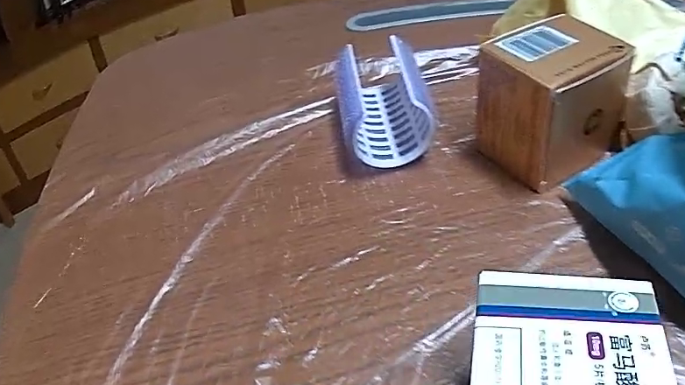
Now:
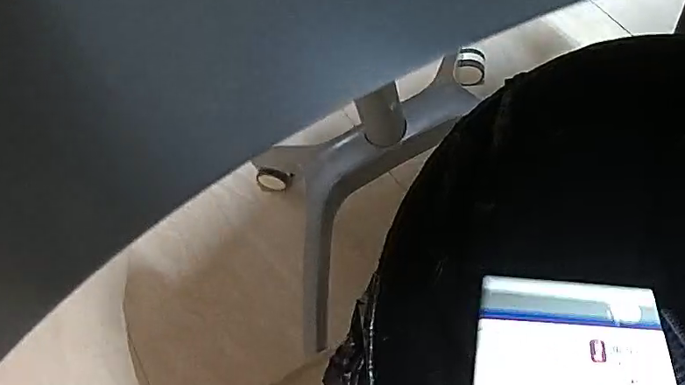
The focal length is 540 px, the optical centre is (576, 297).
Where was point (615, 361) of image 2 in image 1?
moved
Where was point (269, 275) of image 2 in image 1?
out of view
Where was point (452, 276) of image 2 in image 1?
out of view
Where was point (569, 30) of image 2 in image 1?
hidden
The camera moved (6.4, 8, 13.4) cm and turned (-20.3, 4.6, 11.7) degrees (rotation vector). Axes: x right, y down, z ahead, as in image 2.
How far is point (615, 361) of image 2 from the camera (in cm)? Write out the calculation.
Match in image 1: it moved, so can't triangulate
Depth: about 12.8 cm
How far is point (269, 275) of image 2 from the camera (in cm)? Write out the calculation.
Match in image 1: out of view, so can't triangulate
Depth: about 80.0 cm
